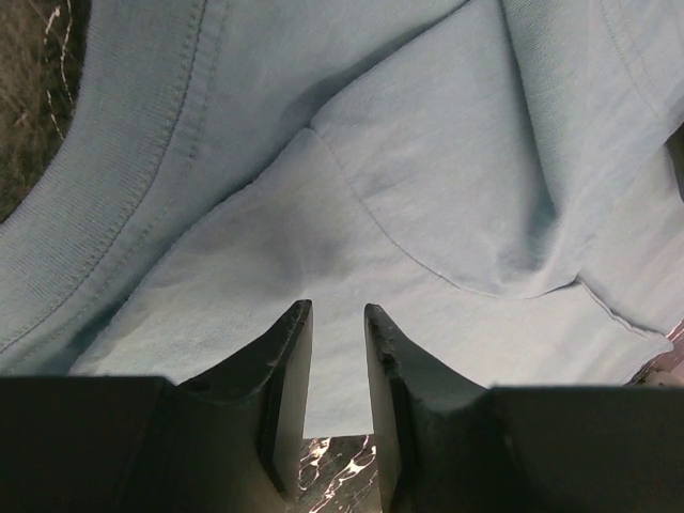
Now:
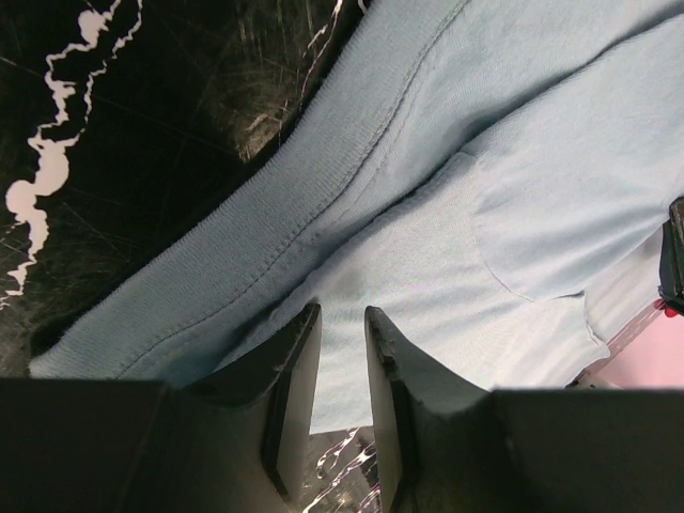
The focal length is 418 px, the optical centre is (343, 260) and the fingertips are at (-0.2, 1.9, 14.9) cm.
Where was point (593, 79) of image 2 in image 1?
[467, 28]
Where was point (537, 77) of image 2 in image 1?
[383, 34]
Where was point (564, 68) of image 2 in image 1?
[421, 20]
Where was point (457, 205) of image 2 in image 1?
[328, 188]
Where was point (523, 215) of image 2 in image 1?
[437, 193]
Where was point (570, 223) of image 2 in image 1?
[520, 199]
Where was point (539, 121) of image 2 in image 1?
[403, 83]
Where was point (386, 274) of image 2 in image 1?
[271, 268]
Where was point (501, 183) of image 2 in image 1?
[389, 158]
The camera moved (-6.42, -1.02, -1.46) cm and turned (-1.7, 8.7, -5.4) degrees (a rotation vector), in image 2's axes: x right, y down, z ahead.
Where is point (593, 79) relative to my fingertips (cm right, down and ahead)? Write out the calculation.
Same point in image 1: (467, 28)
Lens distortion: small
Corrected for the turn = (467, 28) rotated by (1.7, -8.7, 5.4) degrees = (423, 30)
Parallax in x = 423 − 593 = -170 px
Pixels from centre = 423 − 343 = 80 px
Depth = (focal length × move right − pixels from centre × move ahead) / parallax = (418 × (-6.42) − 80 × (-1.46)) / (-170) = (-2683.56 − (-116.8)) / (-170) = -2566.76 / (-170) = 15.1 cm
Right of the camera ≈ 9.2 cm
Down from the camera ≈ -6.6 cm
From the fingertips = (right, down, depth) − fingertips = (9.2, -6.6, 15.1) − (-0.2, 1.9, 14.9) = (9.4, -8.5, 0.2) cm
Between the fingers? no
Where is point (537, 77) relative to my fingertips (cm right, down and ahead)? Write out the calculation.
Same point in image 1: (383, 34)
Lens distortion: small
Corrected for the turn = (383, 34) rotated by (1.7, -8.7, 5.4) degrees = (341, 21)
Parallax in x = 341 − 537 = -196 px
Pixels from centre = 341 − 343 = -2 px
Depth = (focal length × move right − pixels from centre × move ahead) / parallax = (418 × (-6.42) − (-2) × (-1.46)) / (-196) = (-2683.56 − 2.92) / (-196) = -2686.48 / (-196) = 13.7 cm
Right of the camera = (x − centre x) × depth / focal length = (537 − 343) × 13.7 / 418 = 6.4 cm
Down from the camera = (y − centre y) × depth / focal length = (77 − 260) × 13.7 / 418 = -6.0 cm
From the fingertips = (right, down, depth) − fingertips = (6.4, -6.0, 13.7) − (-0.2, 1.9, 14.9) = (6.6, -7.9, -1.2) cm
Between the fingers? no
